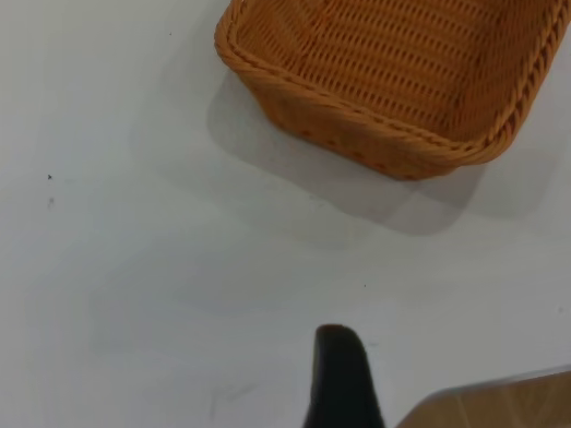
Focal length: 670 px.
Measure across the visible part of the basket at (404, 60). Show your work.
Actual span ≈ 19.8 cm
Opposite edges: (228, 64), (549, 64)
Span in the image = 549 − 228 = 321 px
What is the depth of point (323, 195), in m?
0.481
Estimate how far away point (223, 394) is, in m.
0.419
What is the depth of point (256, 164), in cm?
49.6
